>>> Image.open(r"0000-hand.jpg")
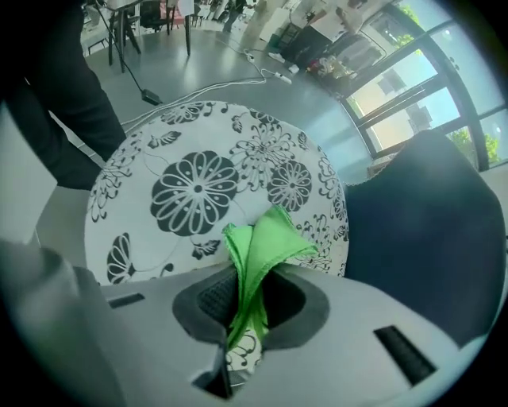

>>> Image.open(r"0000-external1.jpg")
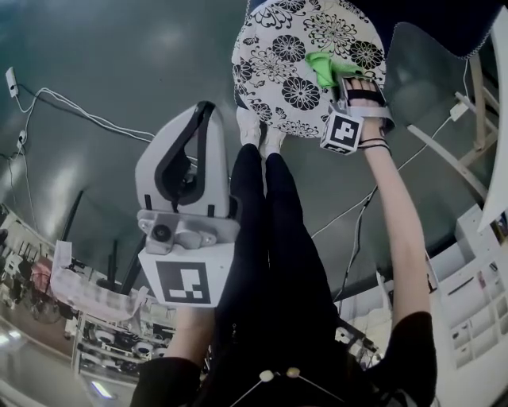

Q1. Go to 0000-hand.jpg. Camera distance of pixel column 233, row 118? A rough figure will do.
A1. 6 inches

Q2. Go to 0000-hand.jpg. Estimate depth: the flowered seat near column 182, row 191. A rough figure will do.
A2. 5 inches

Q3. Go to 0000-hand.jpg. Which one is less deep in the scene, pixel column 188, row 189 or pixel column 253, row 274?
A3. pixel column 253, row 274

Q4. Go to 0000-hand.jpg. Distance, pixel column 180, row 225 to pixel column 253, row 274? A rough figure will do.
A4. 3 inches

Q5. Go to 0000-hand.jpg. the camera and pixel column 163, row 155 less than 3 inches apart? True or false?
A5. false

